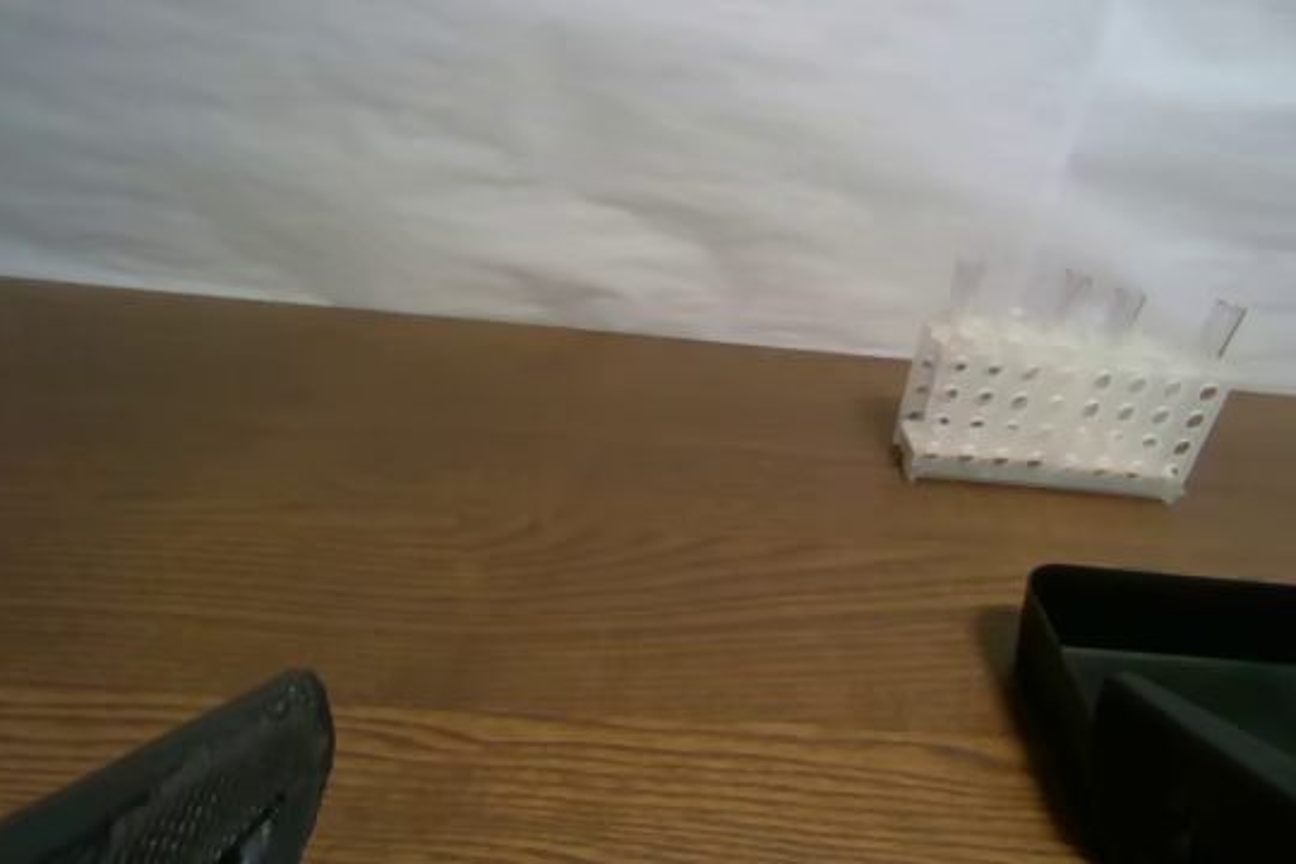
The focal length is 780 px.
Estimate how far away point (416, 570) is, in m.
0.371
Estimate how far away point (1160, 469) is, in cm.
49.1
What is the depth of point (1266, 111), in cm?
55.8
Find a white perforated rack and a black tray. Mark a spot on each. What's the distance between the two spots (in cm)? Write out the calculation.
White perforated rack: at (1052, 404), depth ≈ 46.9 cm
Black tray: at (1261, 711), depth ≈ 34.6 cm
Difference across the image ≈ 14.8 cm
Depth difference = 46.9 - 34.6 = 12.3 cm
Total distance = √(difference across the image² + depth difference²) = √(14.8² + 12.3²) = 19.2 cm
